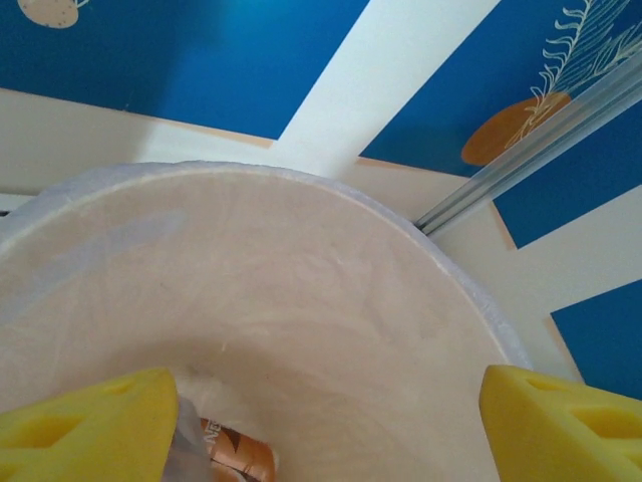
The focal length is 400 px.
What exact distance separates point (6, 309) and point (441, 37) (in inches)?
16.20

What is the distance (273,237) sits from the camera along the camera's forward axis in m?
0.235

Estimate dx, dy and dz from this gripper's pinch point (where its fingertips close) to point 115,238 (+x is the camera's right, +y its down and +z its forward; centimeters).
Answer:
(-9.2, -3.6, 7.9)

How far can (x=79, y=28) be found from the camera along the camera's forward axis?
0.297 m

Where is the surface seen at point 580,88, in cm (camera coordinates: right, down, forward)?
(34.9, -20.4, 52.7)

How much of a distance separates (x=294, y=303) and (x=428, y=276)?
104mm

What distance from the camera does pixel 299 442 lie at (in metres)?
0.359

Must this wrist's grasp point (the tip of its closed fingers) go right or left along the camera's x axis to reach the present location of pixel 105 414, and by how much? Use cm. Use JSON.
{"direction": "left", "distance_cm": 4.0}

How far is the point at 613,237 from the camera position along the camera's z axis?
539 millimetres

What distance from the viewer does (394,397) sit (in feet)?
0.882

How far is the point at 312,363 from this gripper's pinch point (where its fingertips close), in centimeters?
24.1

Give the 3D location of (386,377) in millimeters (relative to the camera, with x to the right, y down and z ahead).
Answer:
(45, 94, 272)

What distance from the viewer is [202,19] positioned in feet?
1.030

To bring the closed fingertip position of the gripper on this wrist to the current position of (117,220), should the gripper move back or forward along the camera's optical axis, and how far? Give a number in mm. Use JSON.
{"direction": "forward", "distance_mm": 70}

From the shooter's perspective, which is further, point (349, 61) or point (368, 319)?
point (349, 61)

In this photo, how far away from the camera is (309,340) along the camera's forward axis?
0.315 m

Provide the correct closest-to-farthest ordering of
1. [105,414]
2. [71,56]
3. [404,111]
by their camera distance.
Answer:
[105,414], [71,56], [404,111]

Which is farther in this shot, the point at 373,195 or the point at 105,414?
the point at 373,195

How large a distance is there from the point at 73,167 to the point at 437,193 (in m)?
0.549

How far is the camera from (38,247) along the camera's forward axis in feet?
0.434

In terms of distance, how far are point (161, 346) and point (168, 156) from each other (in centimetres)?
22.1

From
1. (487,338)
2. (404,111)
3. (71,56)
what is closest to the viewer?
(487,338)

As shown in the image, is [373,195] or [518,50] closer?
[518,50]

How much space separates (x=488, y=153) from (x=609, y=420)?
2.007 ft

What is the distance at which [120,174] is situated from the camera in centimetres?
15.4

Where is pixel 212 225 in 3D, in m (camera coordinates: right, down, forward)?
(-0.059, -0.008, 0.212)

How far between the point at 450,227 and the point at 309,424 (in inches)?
20.20
